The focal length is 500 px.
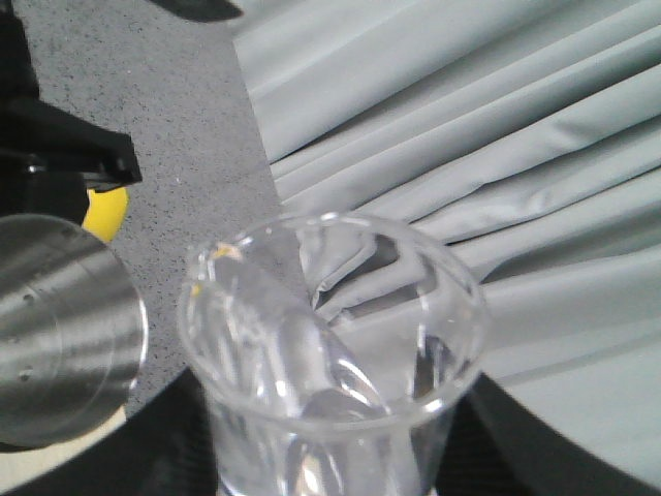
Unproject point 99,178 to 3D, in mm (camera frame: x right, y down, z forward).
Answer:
(-82, -20, 177)

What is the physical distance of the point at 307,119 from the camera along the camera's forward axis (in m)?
0.665

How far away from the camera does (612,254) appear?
20.44 inches

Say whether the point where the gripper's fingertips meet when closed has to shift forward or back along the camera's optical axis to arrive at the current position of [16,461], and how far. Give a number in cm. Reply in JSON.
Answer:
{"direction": "forward", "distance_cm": 15.2}

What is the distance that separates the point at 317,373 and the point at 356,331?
0.013m

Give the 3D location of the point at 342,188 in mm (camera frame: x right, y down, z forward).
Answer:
(10, -60, 630)

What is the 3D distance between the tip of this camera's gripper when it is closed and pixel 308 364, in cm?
0.8

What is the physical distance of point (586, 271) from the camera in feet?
1.683

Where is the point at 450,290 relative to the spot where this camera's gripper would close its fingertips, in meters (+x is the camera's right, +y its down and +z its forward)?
(0.027, -0.019, 0.005)

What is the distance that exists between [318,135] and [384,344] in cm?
58.4

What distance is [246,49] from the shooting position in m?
0.714

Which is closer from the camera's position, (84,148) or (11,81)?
(11,81)

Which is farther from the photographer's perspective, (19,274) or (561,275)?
(561,275)

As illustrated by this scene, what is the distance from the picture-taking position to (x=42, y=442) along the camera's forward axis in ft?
0.335

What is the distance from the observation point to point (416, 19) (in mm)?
600

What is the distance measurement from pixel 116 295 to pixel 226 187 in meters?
0.466

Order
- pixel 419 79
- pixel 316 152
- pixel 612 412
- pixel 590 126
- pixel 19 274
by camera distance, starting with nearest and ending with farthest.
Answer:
pixel 19 274, pixel 590 126, pixel 612 412, pixel 419 79, pixel 316 152

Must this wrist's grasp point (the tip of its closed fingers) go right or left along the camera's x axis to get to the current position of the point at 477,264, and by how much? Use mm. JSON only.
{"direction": "right", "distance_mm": 156}

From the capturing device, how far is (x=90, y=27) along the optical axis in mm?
459

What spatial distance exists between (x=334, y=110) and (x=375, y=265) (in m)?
0.568

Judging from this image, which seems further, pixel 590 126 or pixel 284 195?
pixel 284 195

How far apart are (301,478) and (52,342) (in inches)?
2.66

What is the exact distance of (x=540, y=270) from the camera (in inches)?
21.52

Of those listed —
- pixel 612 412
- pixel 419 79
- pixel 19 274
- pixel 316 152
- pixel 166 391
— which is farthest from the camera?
pixel 316 152

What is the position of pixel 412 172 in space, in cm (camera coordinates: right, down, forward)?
(9.4, -7.8, 60.7)

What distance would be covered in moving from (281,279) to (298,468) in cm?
3.9

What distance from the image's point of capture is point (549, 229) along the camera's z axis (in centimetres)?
52.3
